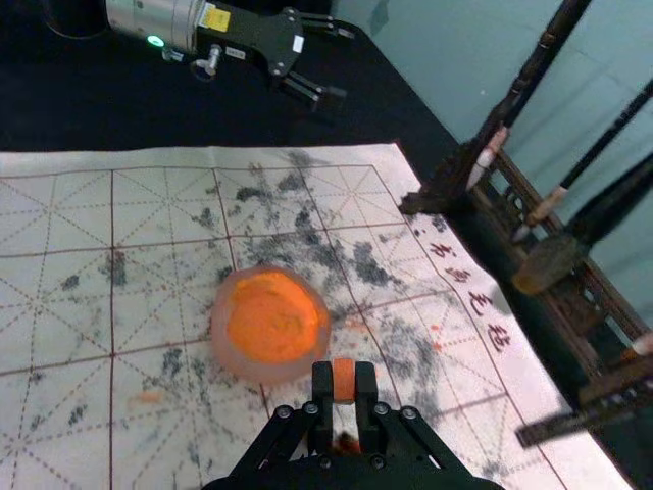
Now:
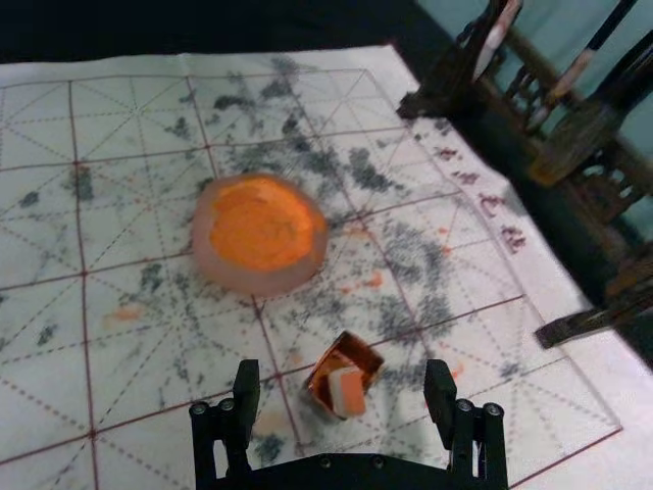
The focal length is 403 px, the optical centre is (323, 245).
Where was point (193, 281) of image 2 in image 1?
[208, 367]
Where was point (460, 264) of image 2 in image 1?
[449, 361]
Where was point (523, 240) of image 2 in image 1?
[508, 339]
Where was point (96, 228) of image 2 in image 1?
[126, 312]
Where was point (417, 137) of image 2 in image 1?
[416, 233]
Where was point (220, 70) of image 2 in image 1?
[243, 163]
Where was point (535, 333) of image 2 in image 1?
[515, 432]
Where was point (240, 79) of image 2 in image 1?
[260, 171]
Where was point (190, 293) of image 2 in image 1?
[205, 379]
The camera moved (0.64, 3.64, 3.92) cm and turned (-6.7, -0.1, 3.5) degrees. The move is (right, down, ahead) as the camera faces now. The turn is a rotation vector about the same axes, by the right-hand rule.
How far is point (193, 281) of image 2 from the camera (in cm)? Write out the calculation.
Match in image 1: (208, 367)
Lens distortion: small
With the camera's turn undone = (208, 367) rotated by (6.7, 0.1, -3.5) degrees = (218, 324)
Disparity in y = 324 - 281 = 43 px
Pixels from centre = 324 - 245 = 79 px
Depth = (focal length * move down - pixels from centre * move ahead) / disparity = (403 * 3.64 - 79 * 3.92) / 43 = (1466.92 - 309.68) / 43 = 1157.24 / 43 = 26.9 cm
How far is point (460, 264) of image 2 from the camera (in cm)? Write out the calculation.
Match in image 1: (449, 361)
Lens distortion: small
With the camera's turn undone = (449, 361) rotated by (6.7, 0.1, -3.5) degrees = (452, 304)
Disparity in y = 304 - 264 = 40 px
Pixels from centre = 304 - 245 = 59 px
Depth = (focal length * move down - pixels from centre * move ahead) / disparity = (403 * 3.64 - 59 * 3.92) / 40 = (1466.92 - 231.28) / 40 = 1235.64 / 40 = 30.9 cm
